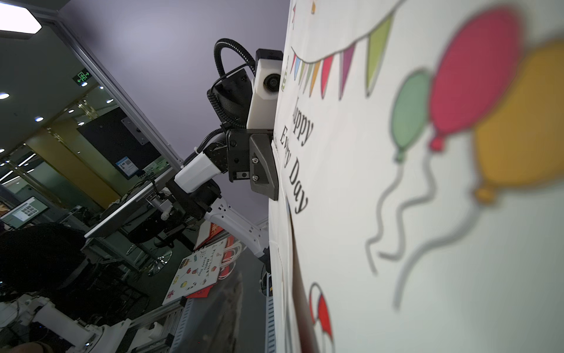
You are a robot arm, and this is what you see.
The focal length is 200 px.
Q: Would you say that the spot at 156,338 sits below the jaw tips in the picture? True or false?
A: True.
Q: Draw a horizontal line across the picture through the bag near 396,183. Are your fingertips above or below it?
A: The fingertips appear below the bag near 396,183 in the picture.
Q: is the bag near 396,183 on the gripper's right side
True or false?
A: True
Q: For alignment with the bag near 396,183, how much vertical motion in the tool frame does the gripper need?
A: Go 6.7 cm up.
